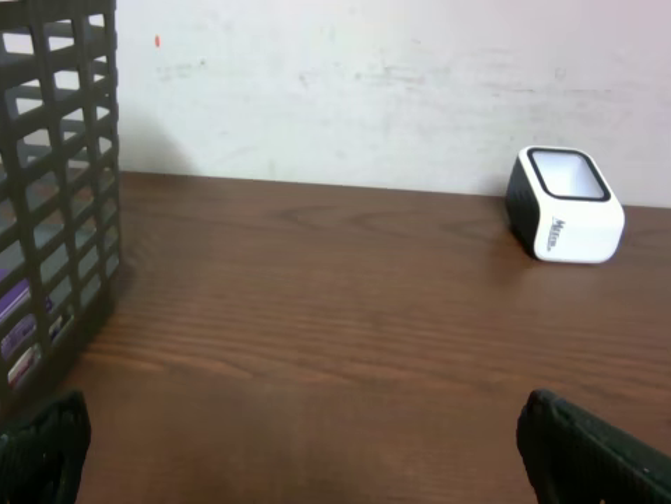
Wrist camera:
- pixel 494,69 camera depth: 54.8 cm
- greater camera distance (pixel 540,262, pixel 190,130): pixel 190,130
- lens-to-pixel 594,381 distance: 34.9 cm
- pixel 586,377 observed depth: 35.3 cm
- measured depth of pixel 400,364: 34.6 cm
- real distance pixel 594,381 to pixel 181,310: 32.7 cm
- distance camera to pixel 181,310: 37.5 cm
